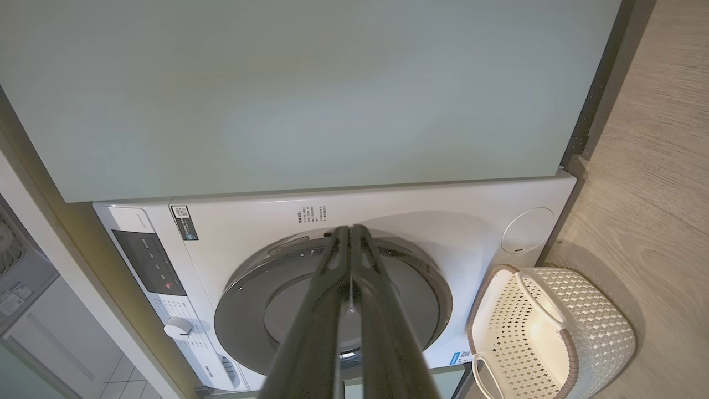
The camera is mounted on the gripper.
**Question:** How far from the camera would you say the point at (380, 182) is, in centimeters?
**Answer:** 42.4 cm

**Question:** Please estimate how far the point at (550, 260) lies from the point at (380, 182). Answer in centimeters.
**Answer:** 43.7 cm

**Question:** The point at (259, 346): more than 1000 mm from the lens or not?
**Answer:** no

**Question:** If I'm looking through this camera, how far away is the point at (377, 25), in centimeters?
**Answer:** 31.9 cm

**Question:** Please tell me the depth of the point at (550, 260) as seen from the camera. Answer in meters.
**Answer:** 0.569 m

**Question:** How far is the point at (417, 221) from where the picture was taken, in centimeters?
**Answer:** 47.3 cm

